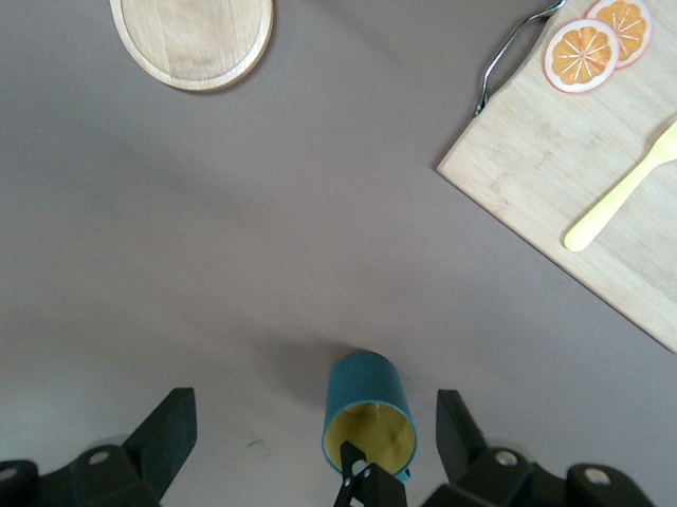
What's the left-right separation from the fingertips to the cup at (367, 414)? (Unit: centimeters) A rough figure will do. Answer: Estimate: 3 cm to the right.
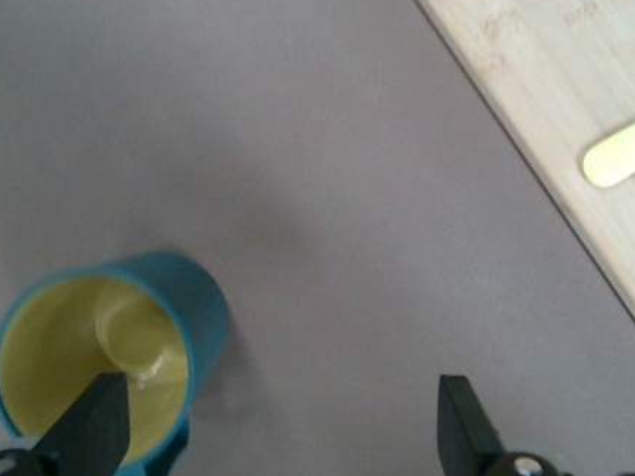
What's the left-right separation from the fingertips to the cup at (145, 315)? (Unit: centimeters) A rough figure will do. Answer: Estimate: 9 cm to the left.
